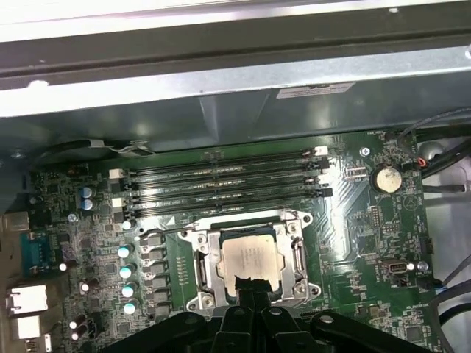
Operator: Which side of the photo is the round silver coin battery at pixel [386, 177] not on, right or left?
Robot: left
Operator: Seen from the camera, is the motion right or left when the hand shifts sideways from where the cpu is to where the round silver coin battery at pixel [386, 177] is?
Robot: right
